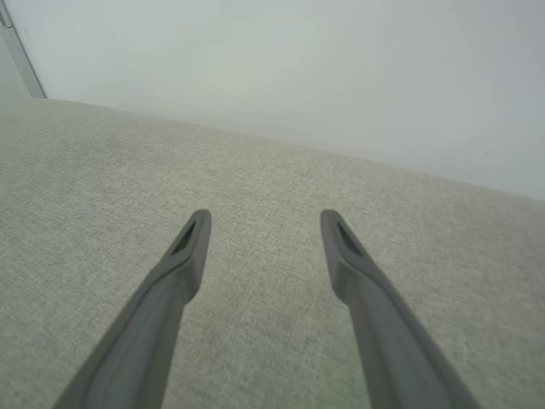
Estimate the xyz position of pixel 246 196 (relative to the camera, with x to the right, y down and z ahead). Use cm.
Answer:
(-2.0, -0.6, 20.6)

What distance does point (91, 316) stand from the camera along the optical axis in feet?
0.42

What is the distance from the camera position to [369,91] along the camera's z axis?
38.1 cm

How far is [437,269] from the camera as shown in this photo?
0.520 ft

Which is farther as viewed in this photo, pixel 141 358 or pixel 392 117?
pixel 392 117

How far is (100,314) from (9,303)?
0.05 m

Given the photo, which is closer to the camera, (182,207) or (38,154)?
(182,207)

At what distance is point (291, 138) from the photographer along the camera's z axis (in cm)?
46.6

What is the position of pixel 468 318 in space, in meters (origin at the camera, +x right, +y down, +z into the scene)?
(0.094, 0.055, 0.135)

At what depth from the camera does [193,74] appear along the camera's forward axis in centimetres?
47.6

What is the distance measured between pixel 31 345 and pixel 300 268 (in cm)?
13.1

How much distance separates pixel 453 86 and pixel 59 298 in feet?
1.43

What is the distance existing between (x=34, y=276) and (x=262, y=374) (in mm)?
132

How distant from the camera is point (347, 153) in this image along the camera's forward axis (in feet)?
1.45

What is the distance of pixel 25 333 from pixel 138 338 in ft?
0.34

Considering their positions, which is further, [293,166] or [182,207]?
[293,166]

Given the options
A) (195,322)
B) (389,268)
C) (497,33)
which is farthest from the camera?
(497,33)

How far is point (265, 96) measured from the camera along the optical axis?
1.463ft

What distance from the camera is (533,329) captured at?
13.1 centimetres

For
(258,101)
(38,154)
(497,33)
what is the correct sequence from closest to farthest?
(38,154)
(497,33)
(258,101)

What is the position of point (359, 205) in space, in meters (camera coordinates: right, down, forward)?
(0.063, 0.000, 0.204)

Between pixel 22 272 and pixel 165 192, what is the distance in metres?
0.10

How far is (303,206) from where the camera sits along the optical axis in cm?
19.9
